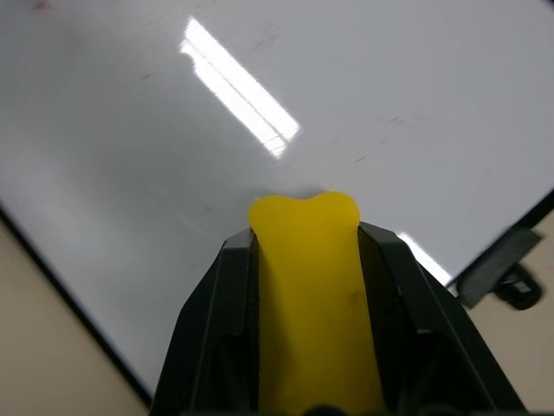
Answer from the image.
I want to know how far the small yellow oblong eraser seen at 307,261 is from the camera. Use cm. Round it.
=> 9
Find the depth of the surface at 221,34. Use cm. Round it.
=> 12
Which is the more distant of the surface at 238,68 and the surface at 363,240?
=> surface at 238,68
